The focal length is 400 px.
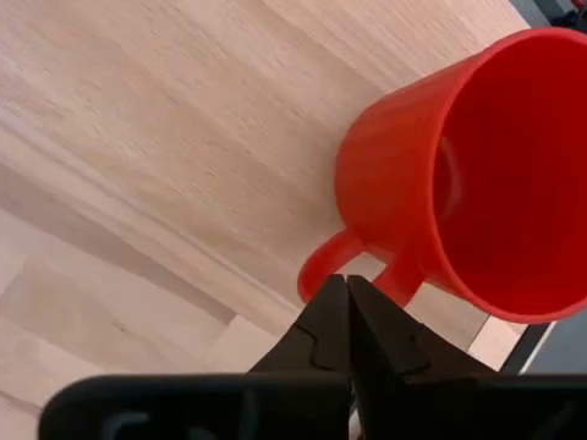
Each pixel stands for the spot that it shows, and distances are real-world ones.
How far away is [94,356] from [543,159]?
32.5cm

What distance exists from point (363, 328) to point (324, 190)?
11.6 centimetres

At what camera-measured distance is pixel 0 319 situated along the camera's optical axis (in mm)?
296

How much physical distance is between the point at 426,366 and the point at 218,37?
16.0 centimetres

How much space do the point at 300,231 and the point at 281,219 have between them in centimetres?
1.1

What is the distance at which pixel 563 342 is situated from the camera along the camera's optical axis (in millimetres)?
1440

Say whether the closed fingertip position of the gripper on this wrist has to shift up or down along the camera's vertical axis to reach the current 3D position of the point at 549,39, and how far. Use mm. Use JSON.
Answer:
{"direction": "up", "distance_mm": 69}

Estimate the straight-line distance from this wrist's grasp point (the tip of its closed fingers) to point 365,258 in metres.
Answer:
0.084

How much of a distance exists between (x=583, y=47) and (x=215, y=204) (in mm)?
144

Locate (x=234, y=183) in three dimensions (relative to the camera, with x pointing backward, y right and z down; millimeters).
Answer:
(-181, -26, -16)

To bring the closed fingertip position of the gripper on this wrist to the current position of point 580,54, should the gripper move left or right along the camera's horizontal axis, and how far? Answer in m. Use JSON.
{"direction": "right", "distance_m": 0.066}

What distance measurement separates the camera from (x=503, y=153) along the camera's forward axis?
0.163m

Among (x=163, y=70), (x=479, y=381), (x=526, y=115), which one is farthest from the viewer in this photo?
(x=163, y=70)

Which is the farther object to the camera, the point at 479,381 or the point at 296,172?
the point at 296,172

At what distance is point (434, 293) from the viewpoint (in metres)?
0.208

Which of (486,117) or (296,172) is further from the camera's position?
(296,172)

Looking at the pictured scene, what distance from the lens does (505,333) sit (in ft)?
0.754

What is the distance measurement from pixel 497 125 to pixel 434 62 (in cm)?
5.6

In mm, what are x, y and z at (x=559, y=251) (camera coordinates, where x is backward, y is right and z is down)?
(-136, 95, 11)

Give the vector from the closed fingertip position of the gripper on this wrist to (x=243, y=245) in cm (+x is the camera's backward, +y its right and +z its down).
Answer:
(-7.7, -3.9, -0.8)

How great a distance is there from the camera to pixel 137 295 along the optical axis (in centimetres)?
31.6

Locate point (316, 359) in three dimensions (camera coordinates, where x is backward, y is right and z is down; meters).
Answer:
(-0.062, 0.004, 0.022)

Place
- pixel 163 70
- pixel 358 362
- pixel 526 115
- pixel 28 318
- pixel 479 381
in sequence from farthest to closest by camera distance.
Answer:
pixel 28 318
pixel 163 70
pixel 526 115
pixel 358 362
pixel 479 381

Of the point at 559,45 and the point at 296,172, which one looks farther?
the point at 296,172

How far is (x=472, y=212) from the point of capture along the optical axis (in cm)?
17.8

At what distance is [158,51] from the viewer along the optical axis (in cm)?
16.8

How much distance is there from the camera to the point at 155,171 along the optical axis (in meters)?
0.174
